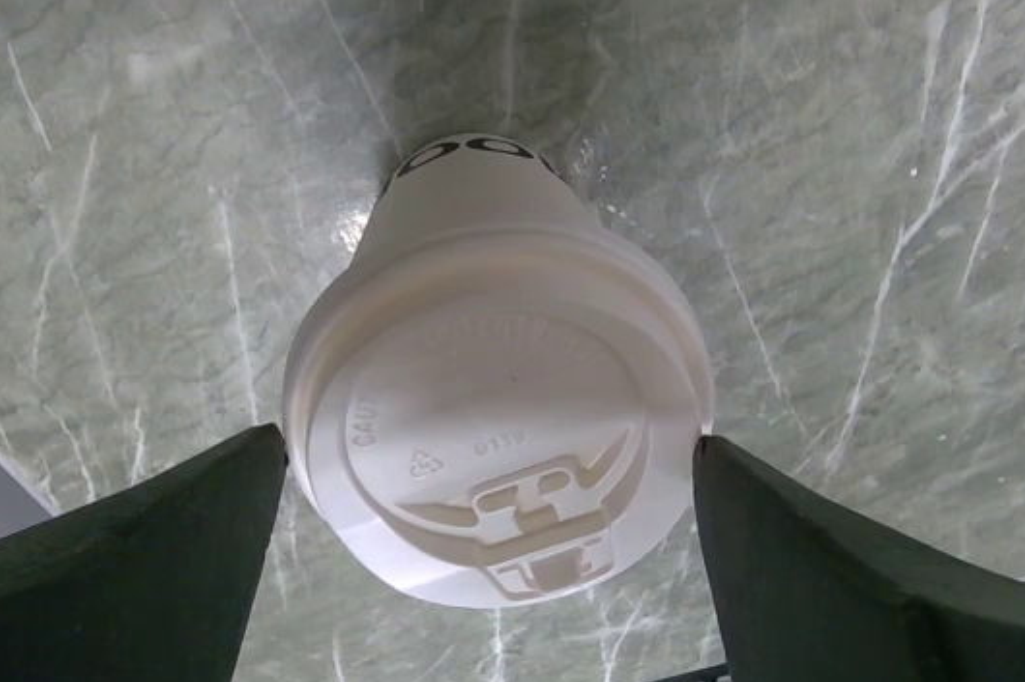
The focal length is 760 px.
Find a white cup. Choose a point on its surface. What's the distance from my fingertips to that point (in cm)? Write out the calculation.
Where the fingertips would meet: at (485, 446), depth ~ 14.9 cm
White cup: at (499, 404), depth ~ 13.8 cm
Ahead = object depth - fingertip depth = 13.8 - 14.9 = -1.1 cm
Right of the fingertips ~ 0.3 cm
Down from the fingertips ~ -0.9 cm
Total distance = sqrt(ahead**2 + right**2 + down**2) = sqrt((-1.1)**2 + 0.3**2 + (-0.9)**2) = 1.5 cm
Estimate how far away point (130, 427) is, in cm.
28.7
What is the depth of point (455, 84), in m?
0.225
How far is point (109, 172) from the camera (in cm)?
23.3
